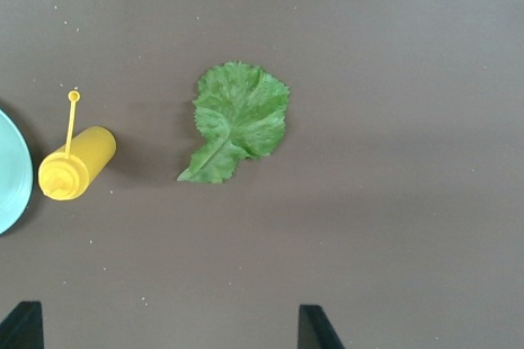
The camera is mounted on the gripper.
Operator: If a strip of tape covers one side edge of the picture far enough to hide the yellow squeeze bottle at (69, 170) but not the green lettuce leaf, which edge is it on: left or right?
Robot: left
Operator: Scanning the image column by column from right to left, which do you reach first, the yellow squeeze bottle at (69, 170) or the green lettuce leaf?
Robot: the green lettuce leaf
